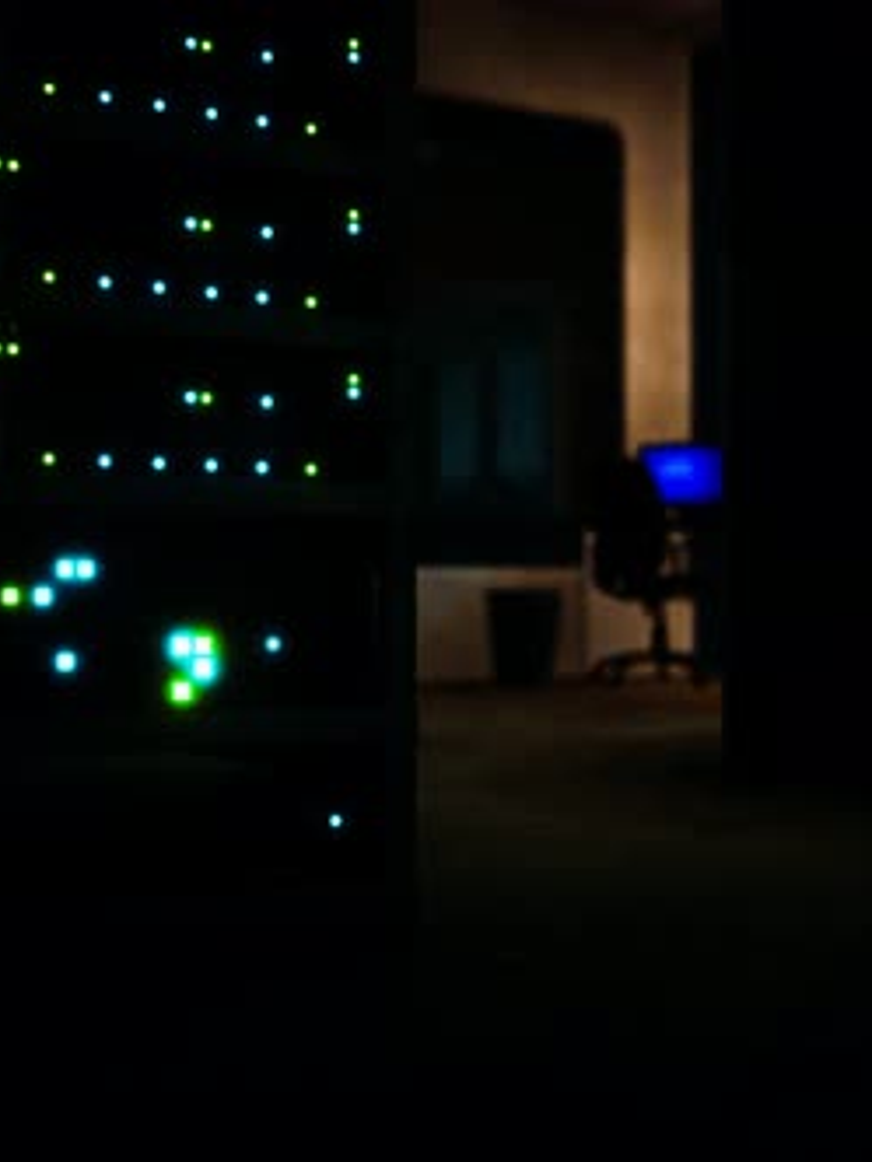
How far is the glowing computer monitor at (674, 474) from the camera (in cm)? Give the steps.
Edge pixels: (636, 456), (722, 456)
Actual size ≈ 36.9 cm
Size in pixels = 722 − 636 = 86 px
Focal length ≈ 1700 px
Depth = focal length × actual size ÷ size in pixels = 1700 × 36.9 ÷ 86 = 729.4 cm
